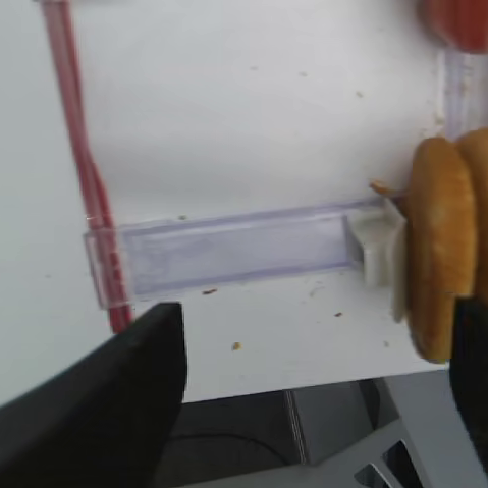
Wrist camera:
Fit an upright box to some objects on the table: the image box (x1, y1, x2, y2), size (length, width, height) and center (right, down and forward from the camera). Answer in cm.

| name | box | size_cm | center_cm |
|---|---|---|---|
| white plastic block | [347, 199, 406, 322] | [3.7, 1.9, 5.8] | [5.7, 0.1, 21.3] |

